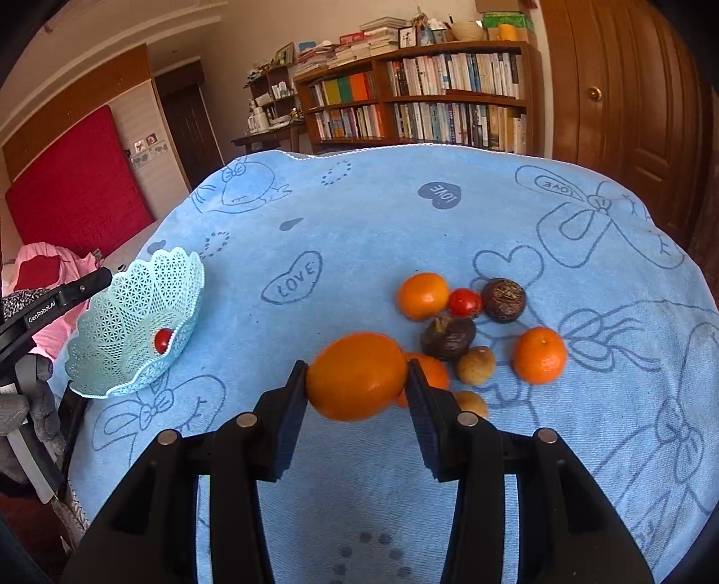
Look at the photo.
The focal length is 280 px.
> If they were matching objects, which would take up more pixels in this wrist-camera shot, the large smooth orange fruit at pixel (358, 373) or the smooth bright mandarin at pixel (423, 297)?
(A) the large smooth orange fruit (B) the smooth bright mandarin
(A) the large smooth orange fruit
> If they were matching objects, which would take up more pixels in this wrist-camera shot, the large smooth orange fruit at pixel (358, 373) or the smooth bright mandarin at pixel (423, 297)?
(A) the large smooth orange fruit (B) the smooth bright mandarin
(A) the large smooth orange fruit
